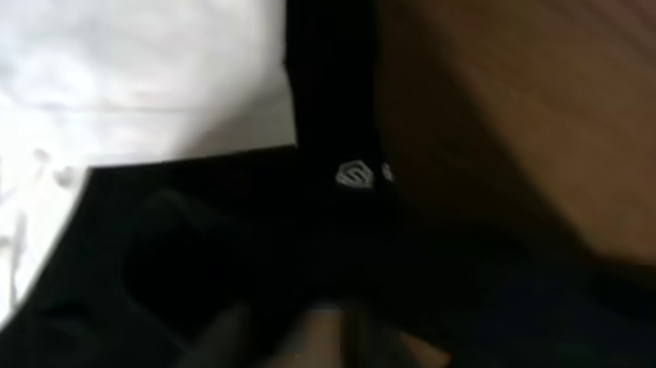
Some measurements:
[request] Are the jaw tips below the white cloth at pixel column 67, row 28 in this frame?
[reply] yes
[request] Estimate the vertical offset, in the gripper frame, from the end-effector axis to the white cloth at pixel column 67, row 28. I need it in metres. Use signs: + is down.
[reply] -0.034
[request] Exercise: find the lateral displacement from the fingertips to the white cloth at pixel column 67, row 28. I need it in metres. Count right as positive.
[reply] -0.108
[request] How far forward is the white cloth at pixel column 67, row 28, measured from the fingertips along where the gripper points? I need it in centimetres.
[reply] 14.5
